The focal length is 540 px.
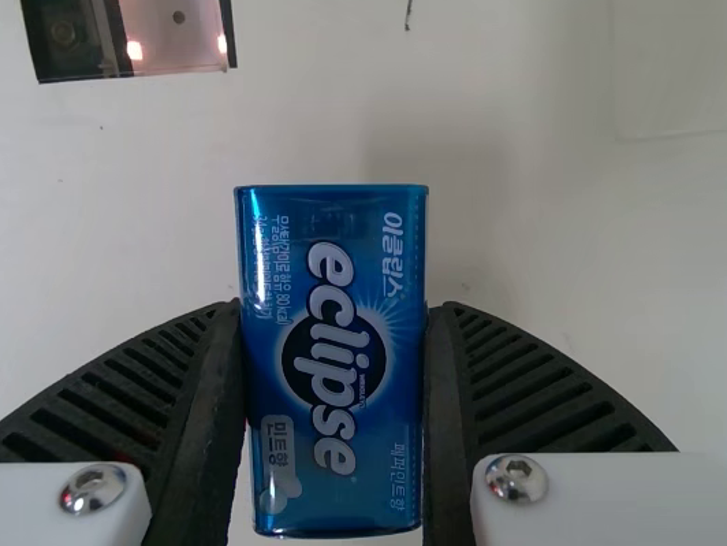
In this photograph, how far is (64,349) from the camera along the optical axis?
0.17 metres

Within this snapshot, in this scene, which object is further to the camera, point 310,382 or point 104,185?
point 104,185

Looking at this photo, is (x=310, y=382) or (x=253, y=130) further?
(x=253, y=130)

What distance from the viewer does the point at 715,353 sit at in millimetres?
200

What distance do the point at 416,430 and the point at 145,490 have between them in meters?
0.06

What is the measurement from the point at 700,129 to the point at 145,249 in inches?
7.56

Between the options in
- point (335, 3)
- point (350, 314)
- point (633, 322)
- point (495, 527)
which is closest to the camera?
point (495, 527)

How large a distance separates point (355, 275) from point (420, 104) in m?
0.09

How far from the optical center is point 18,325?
172 mm

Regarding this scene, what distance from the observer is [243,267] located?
0.11 meters

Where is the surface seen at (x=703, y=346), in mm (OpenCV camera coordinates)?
(129, 28, 199)

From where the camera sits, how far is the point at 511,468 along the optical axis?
2.50 inches

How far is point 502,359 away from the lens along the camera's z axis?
9.6 cm

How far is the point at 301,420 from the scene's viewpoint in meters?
0.11

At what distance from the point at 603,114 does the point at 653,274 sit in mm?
61

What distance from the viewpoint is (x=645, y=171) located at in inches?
7.24

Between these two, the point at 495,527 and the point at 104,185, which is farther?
the point at 104,185

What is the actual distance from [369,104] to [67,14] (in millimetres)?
93

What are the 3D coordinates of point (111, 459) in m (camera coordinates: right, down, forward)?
(-0.036, 0.026, 0.075)

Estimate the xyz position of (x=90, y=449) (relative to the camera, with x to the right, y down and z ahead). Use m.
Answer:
(-0.039, 0.025, 0.077)

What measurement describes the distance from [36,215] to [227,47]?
0.259 ft

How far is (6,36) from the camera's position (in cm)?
15.9

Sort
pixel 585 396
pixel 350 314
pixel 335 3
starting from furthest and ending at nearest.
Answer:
pixel 335 3 > pixel 350 314 > pixel 585 396
